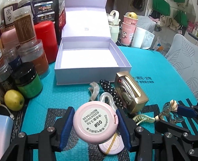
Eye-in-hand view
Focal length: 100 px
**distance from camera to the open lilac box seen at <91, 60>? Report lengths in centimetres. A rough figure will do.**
39

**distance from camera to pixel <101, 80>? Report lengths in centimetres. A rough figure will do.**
27

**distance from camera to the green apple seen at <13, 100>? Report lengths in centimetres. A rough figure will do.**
18

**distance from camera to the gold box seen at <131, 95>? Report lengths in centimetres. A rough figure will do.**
22

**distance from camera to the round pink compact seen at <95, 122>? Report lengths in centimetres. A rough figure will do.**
10

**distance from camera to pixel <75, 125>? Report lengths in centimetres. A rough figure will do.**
10

